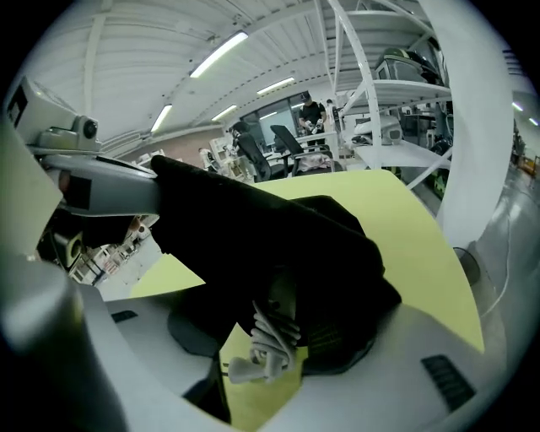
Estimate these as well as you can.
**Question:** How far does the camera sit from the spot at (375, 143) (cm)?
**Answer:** Roughly 46.4 cm.

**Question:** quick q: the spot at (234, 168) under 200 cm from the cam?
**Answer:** No

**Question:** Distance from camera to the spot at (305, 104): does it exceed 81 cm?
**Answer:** Yes

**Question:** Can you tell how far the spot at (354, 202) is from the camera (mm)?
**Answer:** 256 mm, roughly.

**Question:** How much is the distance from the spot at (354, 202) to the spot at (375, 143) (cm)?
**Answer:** Roughly 49.6 cm.

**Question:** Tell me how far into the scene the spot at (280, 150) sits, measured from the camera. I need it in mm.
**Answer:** The depth is 5065 mm.

